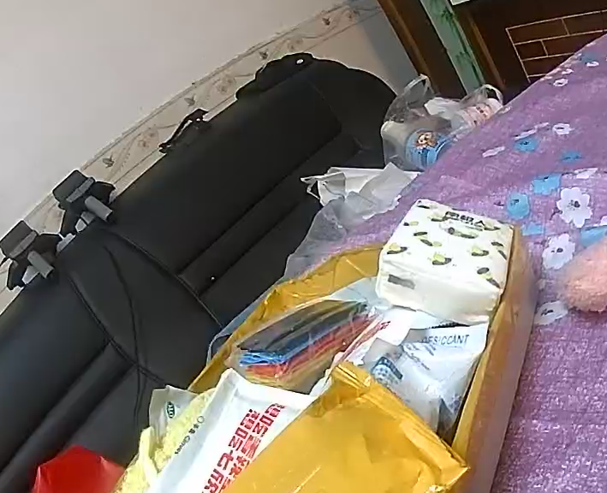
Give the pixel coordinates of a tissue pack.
(450, 258)

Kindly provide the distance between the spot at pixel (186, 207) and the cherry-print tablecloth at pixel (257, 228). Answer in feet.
I can't find the cherry-print tablecloth in this picture.

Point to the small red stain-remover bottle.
I'd need a view that shows the small red stain-remover bottle, and this one doesn't.

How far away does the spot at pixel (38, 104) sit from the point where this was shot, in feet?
4 ft

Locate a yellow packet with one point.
(334, 481)

